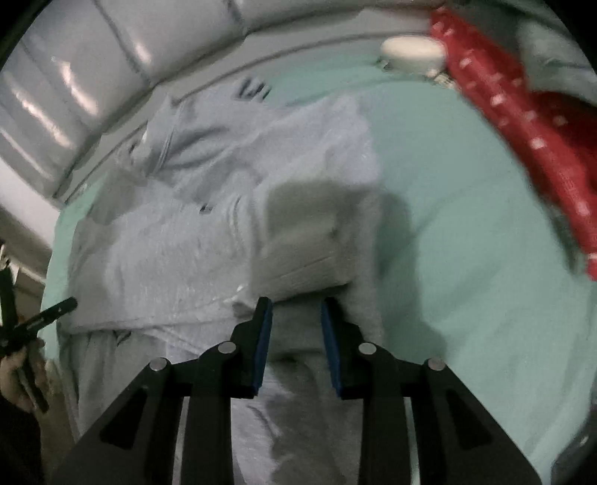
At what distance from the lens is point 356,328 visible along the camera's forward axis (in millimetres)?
90

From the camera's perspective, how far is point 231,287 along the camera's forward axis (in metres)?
0.141

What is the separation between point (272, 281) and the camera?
125 millimetres

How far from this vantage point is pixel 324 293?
0.402ft

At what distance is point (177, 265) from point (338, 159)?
141 millimetres

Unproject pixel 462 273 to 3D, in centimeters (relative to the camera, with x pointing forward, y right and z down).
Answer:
(10.6, 9.8, 1.5)

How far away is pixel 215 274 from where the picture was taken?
14.7cm

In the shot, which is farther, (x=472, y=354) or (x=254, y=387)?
(x=472, y=354)

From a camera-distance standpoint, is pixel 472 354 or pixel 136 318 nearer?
pixel 472 354

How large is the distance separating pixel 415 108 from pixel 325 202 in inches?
6.25

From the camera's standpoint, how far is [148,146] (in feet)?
0.677

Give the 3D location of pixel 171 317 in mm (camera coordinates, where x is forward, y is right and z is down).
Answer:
(151, -95, 53)

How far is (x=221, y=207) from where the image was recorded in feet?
0.508

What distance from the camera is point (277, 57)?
0.789 ft

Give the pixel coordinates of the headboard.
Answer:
(186, 37)

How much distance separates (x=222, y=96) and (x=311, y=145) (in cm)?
15.7

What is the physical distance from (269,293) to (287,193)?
61mm

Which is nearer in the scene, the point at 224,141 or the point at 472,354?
the point at 472,354
